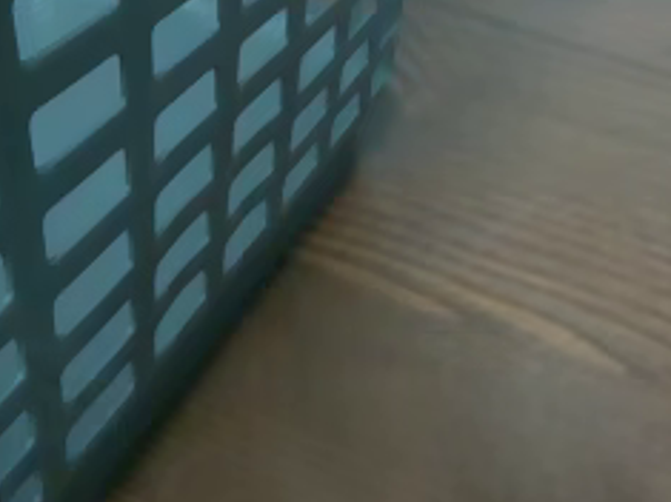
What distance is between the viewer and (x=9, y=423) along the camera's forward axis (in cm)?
20.1

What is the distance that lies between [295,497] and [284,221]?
3.64 inches

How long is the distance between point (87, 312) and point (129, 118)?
4.8 cm

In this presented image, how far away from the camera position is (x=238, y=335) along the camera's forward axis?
0.334 metres

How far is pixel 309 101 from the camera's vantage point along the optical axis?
29.5 cm

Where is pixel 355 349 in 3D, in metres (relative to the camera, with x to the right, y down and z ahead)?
(0.008, 0.034, 0.330)

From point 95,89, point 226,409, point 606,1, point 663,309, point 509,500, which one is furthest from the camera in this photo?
point 606,1

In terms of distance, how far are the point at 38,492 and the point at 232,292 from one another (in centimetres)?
9.3

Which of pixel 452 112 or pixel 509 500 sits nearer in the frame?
pixel 509 500

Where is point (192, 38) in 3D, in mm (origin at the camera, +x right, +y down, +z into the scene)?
(-33, -50, 216)

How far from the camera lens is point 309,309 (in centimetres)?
34.4

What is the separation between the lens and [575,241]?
14.67 inches

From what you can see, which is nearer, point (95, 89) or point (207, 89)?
point (95, 89)

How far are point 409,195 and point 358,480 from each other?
143 mm

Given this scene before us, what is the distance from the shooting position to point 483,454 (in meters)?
0.296

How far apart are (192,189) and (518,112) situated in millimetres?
241

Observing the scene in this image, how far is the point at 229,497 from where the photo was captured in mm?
285

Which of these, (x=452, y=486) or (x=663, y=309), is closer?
(x=452, y=486)

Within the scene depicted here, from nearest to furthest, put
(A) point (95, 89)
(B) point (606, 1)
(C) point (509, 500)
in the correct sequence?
(A) point (95, 89)
(C) point (509, 500)
(B) point (606, 1)

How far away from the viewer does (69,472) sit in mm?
239

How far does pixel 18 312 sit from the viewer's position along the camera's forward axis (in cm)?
18.5

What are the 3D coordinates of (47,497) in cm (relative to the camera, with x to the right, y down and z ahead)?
(-6.7, 5.8, 23.4)

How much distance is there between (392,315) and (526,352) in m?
0.050
